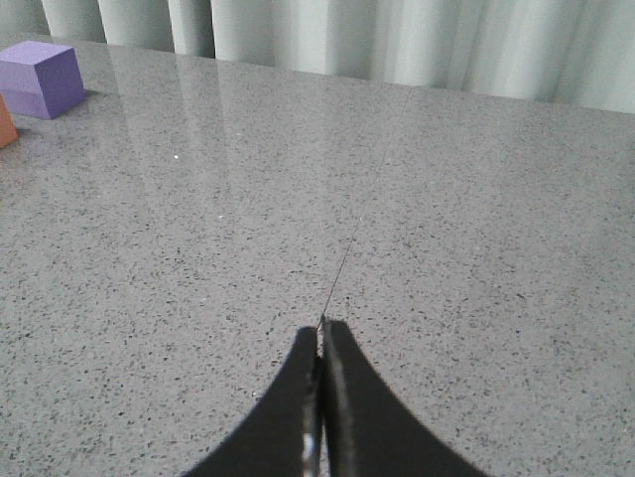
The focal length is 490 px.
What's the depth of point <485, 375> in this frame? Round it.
28 centimeters
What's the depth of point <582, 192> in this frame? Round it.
44 centimeters
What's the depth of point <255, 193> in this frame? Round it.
43 centimeters
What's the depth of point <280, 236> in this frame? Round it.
38 centimeters
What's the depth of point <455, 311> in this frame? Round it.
32 centimeters
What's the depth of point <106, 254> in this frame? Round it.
36 centimeters
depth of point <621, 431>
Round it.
26 centimeters
